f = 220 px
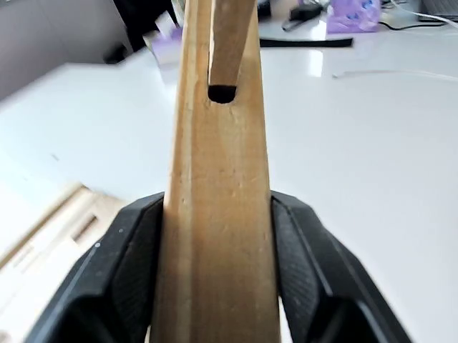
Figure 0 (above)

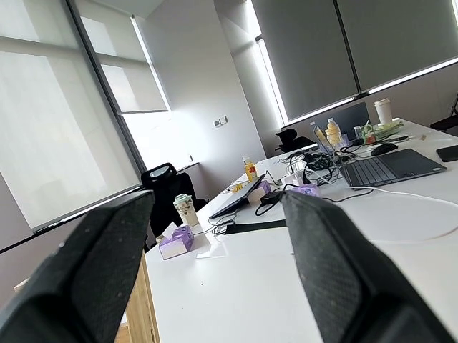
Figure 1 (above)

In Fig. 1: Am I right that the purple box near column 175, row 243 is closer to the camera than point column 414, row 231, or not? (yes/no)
No
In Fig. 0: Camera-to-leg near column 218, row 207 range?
8.1 cm
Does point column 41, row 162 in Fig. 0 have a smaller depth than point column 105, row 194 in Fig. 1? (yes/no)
Yes
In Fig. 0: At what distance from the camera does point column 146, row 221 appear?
7.1 cm
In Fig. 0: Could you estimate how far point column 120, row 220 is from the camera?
6.8 cm
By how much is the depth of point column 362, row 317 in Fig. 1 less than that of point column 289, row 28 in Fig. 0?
60.1 cm
